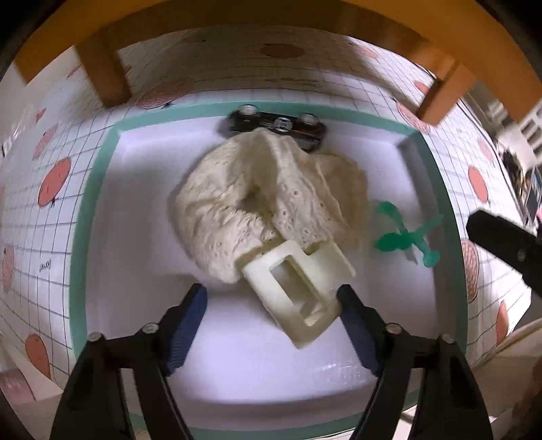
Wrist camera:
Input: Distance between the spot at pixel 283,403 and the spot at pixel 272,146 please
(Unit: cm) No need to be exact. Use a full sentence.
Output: The spot at pixel 283,403 and the spot at pixel 272,146 are 16 cm apart.
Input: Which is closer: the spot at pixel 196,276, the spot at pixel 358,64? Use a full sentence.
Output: Of the spot at pixel 196,276 and the spot at pixel 358,64, the shallower in depth is the spot at pixel 196,276.
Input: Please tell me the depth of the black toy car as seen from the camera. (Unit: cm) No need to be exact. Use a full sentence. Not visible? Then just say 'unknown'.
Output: The distance between the lens and the black toy car is 13 cm.
